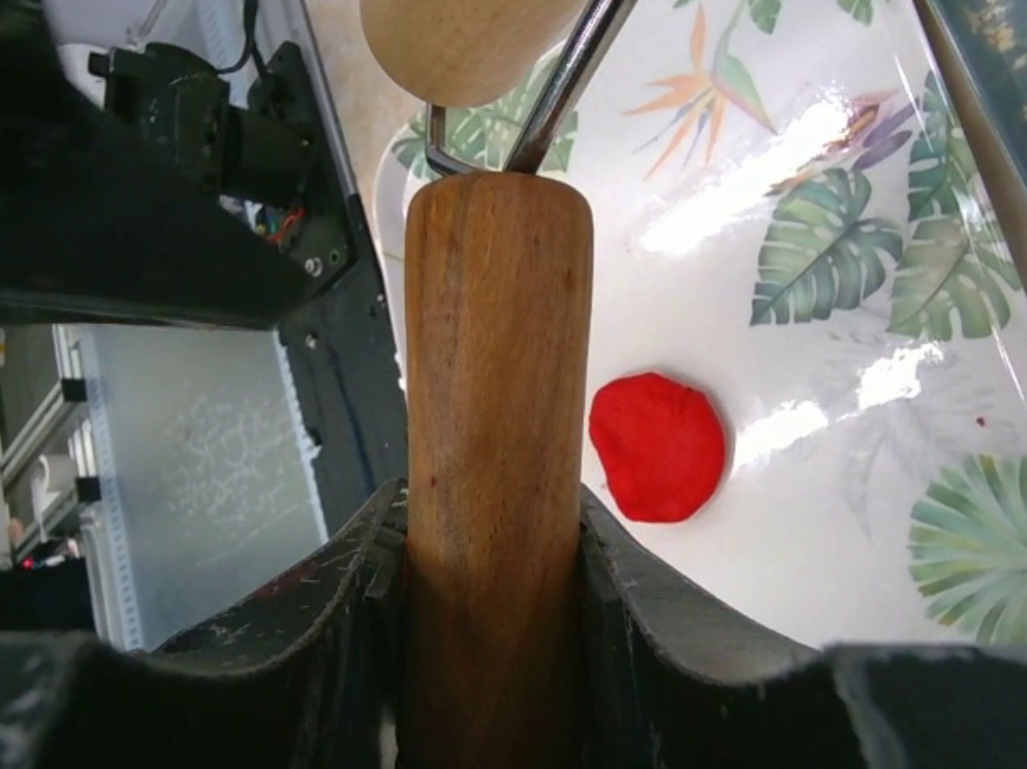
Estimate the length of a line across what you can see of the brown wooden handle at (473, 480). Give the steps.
Actual size ≈ 2.4 cm
Opposite edges: (410, 480), (577, 482)
Size in the image = √((577 − 410)² + (482 − 480)²) = 167 px
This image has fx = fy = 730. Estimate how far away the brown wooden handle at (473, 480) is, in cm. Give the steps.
Distance = focal length × actual size ÷ size in the image = 730 × 2.4 ÷ 167 = 10.5 cm
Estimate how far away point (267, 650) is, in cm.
6.7
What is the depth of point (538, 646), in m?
0.10
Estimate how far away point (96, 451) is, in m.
0.81
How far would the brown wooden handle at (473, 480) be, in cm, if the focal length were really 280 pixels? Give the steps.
Distance = focal length × actual size ÷ size in the image = 280 × 2.4 ÷ 167 = 4.0 cm
